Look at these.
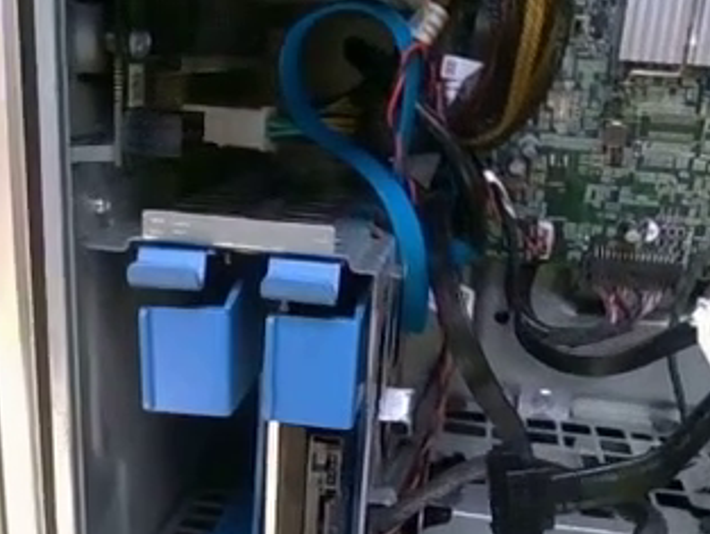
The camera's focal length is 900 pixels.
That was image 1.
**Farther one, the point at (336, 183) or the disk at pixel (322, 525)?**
the point at (336, 183)

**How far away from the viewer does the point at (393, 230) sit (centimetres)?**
23.9 cm

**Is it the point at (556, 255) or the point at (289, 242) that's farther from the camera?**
the point at (556, 255)

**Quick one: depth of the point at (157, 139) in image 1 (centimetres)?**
21.5 cm

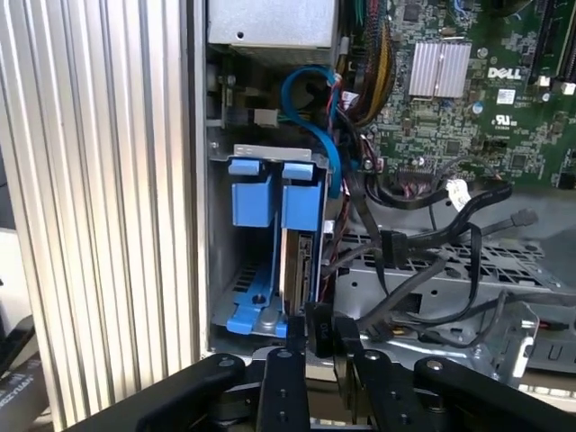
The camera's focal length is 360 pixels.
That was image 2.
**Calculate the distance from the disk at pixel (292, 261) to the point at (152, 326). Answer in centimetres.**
29.1 cm

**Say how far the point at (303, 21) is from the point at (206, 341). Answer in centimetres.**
19.3 cm

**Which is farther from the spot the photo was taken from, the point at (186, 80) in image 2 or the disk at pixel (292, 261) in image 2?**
the point at (186, 80) in image 2

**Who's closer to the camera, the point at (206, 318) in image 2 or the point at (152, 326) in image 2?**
the point at (206, 318) in image 2

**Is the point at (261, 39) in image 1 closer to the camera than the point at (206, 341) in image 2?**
no

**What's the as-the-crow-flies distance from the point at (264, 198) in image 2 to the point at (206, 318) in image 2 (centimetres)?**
8.6 cm

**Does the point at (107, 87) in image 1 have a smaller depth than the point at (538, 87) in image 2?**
yes

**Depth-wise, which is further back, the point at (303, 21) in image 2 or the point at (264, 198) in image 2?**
the point at (264, 198) in image 2

